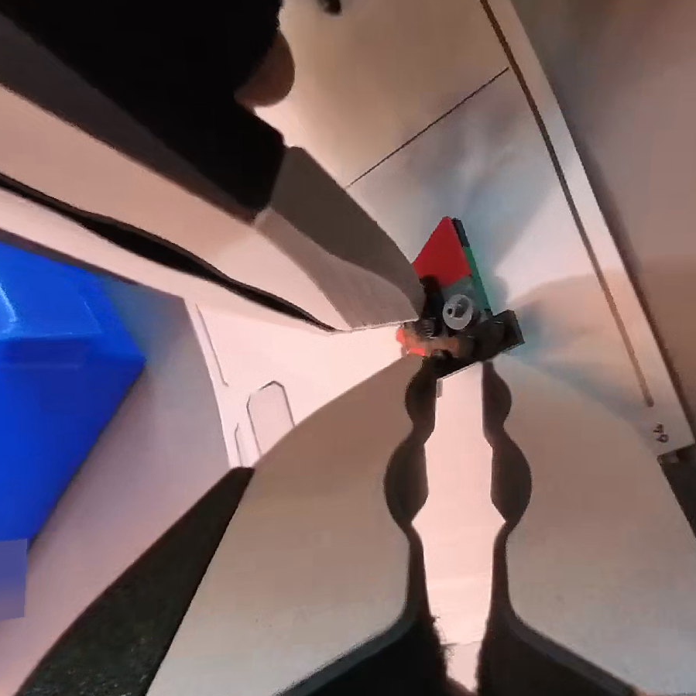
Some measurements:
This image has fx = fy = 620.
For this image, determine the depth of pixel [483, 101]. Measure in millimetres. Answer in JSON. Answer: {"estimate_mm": 151}
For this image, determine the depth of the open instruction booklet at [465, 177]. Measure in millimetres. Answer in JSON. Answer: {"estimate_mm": 154}
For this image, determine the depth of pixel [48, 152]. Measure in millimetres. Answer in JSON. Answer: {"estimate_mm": 95}
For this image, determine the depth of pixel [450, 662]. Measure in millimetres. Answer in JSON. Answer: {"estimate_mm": 151}
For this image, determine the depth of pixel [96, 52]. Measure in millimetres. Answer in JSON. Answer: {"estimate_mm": 77}
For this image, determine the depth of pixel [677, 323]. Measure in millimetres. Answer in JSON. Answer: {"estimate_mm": 119}
